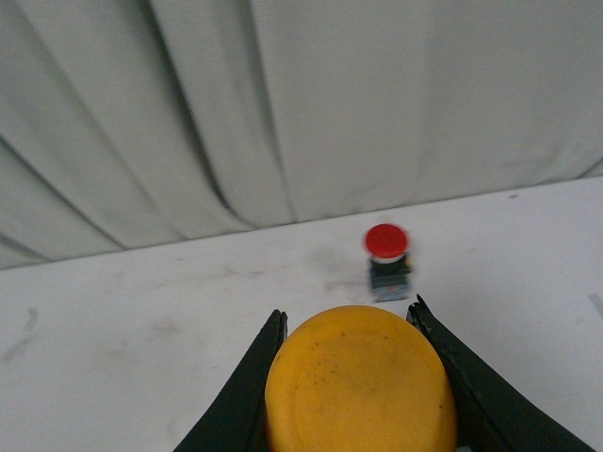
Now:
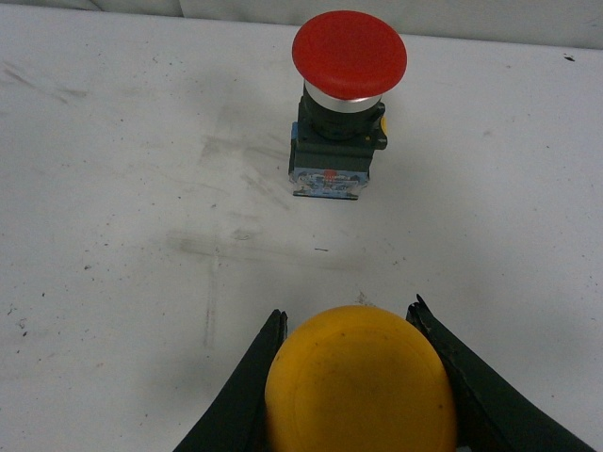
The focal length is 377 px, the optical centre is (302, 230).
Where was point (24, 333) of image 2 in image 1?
hidden
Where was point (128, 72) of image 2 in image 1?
[278, 257]
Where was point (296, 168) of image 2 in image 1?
[374, 288]
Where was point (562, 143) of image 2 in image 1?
[518, 246]
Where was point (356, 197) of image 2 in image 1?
[405, 297]
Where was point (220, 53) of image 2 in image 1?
[320, 237]
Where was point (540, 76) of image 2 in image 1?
[498, 211]
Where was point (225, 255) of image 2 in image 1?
hidden
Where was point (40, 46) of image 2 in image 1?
[234, 253]
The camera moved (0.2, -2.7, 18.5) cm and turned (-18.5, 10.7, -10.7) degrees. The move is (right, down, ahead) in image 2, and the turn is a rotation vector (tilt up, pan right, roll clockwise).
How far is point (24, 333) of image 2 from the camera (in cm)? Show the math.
Match in image 1: hidden, so can't triangulate
Depth by eye ≈ 14.8 cm
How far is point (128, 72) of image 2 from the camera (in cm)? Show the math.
Match in image 1: (278, 257)
Lens distortion: small
Without the rotation = (278, 257) rotated by (18.5, -10.7, 10.7) degrees = (210, 120)
Disparity in x = 210 - 128 = 82 px
Pixels from centre = 210 - 302 = -92 px
Depth = (focal length · move right - pixels from centre · move ahead) / disparity = (377 · 0.2 - (-92) · 18.5) / 82 = (75.4 - (-1702)) / 82 = 1777.4 / 82 = 21.7 cm
